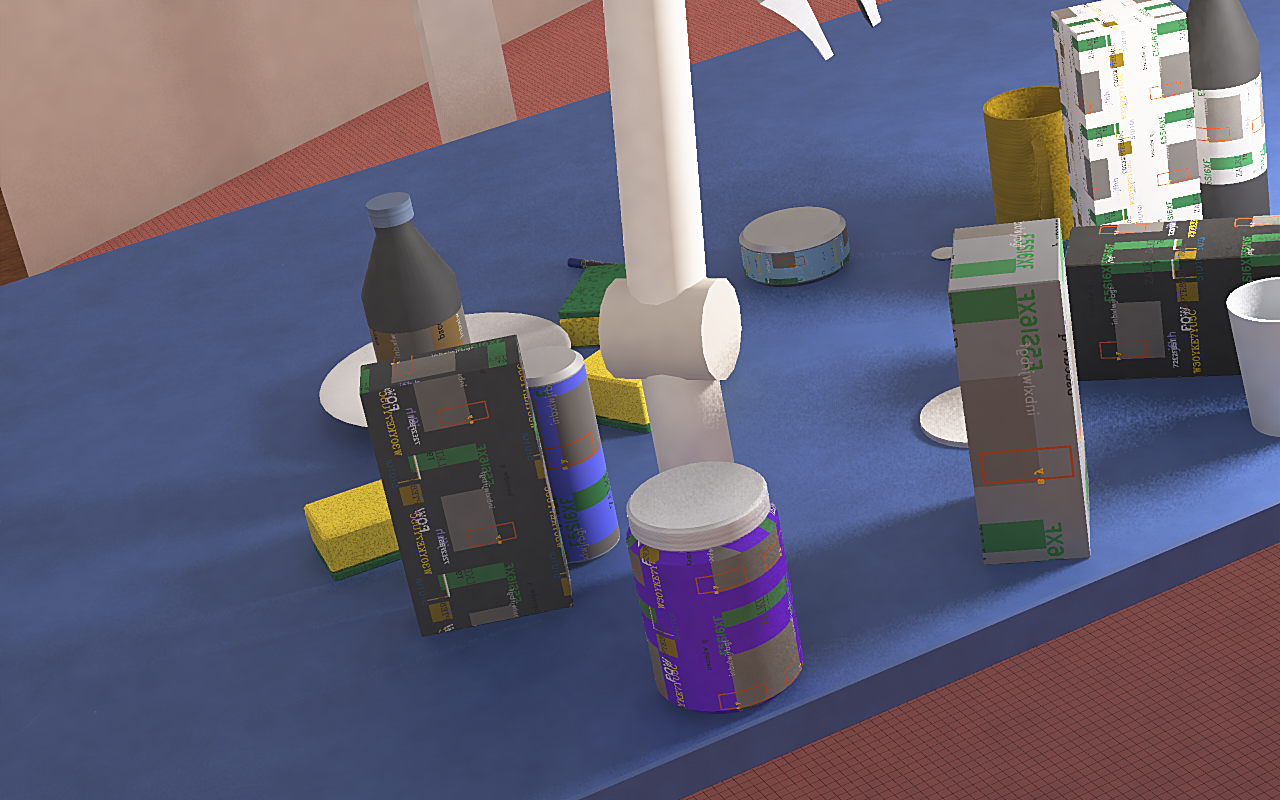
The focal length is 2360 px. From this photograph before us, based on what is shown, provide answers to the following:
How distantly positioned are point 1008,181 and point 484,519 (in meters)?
0.59

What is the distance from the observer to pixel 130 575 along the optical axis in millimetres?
1604

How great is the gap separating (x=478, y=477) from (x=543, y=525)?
0.05 m

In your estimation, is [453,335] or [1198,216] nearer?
[453,335]

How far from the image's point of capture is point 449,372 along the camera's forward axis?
4.561 feet

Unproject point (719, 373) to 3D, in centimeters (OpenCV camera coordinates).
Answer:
(4.6, -1.5, 136.7)

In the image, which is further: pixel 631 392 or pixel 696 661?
pixel 631 392

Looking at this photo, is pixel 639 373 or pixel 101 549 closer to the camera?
pixel 639 373

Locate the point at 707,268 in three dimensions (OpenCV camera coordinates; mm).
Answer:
(54, -106, 1904)

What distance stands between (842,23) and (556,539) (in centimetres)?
111.7

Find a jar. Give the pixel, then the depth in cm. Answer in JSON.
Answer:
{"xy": [713, 587], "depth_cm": 128.2}

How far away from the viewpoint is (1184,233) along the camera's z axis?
1.59 metres

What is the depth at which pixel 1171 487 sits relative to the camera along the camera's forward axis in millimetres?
1461

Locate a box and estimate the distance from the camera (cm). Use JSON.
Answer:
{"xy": [466, 484], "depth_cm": 141.8}

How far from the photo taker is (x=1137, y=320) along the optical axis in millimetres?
1578

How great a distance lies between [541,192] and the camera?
6.992 ft

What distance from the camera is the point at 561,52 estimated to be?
5.14 m

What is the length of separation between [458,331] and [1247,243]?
527 millimetres

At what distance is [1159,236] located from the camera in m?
1.59
